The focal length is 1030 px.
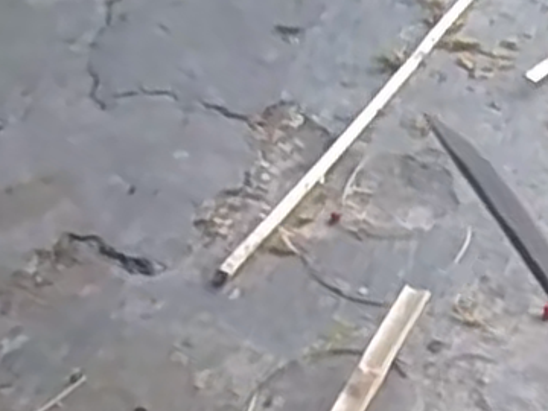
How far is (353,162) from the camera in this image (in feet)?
4.58

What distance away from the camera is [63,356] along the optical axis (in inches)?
46.89

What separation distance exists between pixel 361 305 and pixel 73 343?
0.32m

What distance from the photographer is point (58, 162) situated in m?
1.50

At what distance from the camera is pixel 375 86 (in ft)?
5.03

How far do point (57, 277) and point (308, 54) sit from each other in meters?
0.56

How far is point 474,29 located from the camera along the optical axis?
5.287 feet

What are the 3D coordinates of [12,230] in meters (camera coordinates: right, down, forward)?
(-0.325, 0.031, 1.372)

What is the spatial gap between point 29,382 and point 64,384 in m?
0.04

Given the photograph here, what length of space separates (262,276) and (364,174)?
0.22 metres

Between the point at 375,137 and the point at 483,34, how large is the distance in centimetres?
31.2

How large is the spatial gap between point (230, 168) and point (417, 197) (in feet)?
0.89

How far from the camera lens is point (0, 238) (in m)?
1.37

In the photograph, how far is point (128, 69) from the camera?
1.70 metres

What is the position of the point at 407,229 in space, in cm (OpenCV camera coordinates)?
(16.6, 2.9, 126.4)

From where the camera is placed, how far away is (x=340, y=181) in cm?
136.7

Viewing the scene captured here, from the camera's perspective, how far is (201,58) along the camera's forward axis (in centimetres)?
167.7

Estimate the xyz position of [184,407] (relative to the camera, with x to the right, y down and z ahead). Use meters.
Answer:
(-0.088, 0.208, 1.093)
